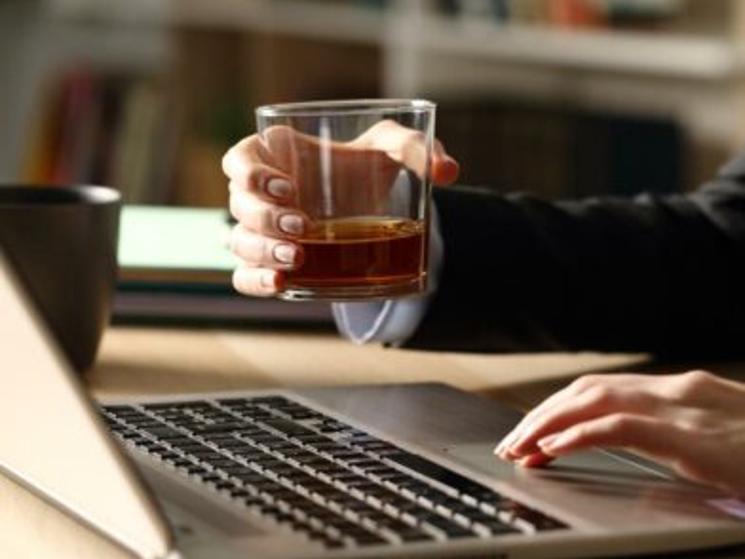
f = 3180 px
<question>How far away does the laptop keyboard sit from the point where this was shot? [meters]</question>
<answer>1.60 m</answer>
